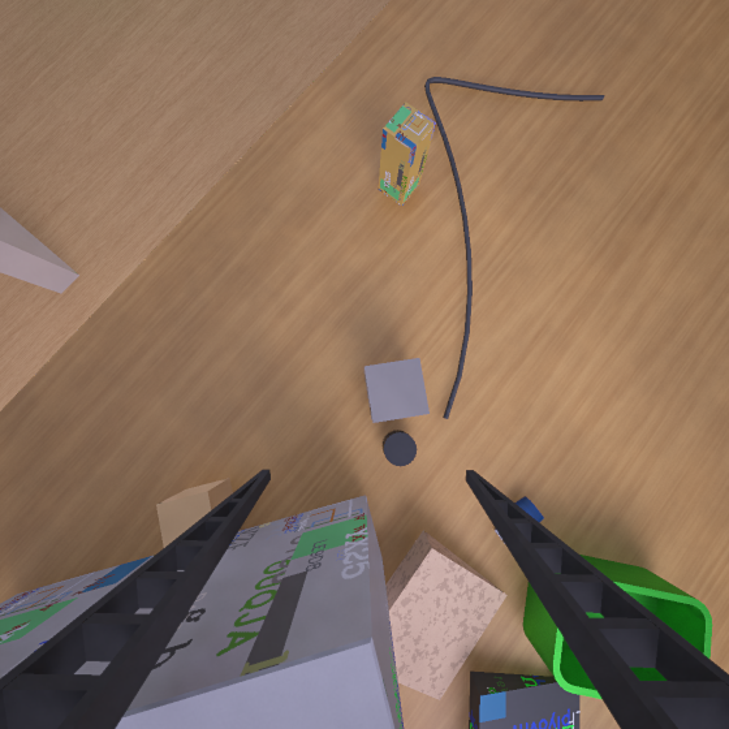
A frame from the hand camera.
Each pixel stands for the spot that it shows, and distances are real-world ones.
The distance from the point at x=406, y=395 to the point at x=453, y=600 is 13.3 cm.
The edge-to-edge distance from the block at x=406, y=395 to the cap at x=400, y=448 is 1.0 cm.
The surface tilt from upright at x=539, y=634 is 0°.
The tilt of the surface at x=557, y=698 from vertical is 77°.
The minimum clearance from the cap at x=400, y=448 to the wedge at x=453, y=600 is 4.8 cm.
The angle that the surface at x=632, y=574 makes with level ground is 90°.
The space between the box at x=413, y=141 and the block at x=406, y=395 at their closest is 12.0 cm.
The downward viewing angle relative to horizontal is 84°.
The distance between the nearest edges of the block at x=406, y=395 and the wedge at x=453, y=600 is 7.9 cm.
